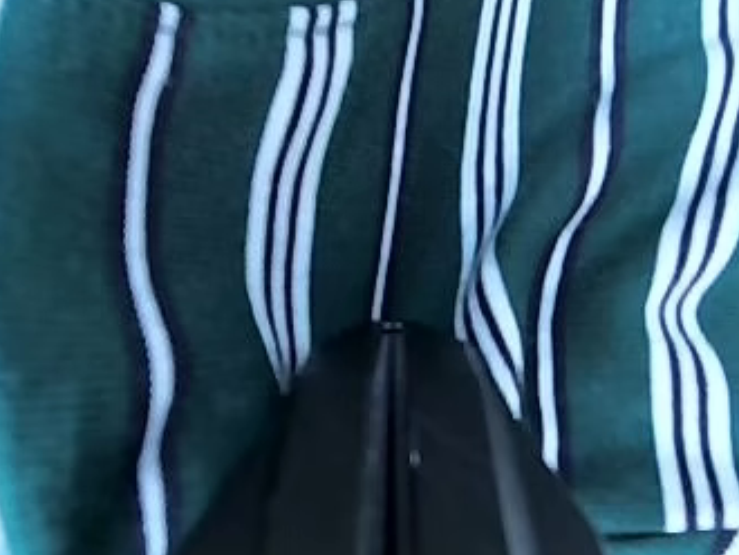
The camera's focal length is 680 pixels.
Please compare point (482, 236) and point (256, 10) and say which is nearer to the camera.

Point (256, 10).

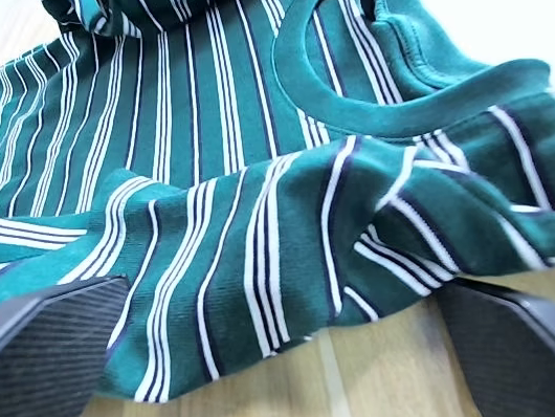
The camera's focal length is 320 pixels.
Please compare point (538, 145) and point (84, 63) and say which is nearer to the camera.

Point (538, 145).

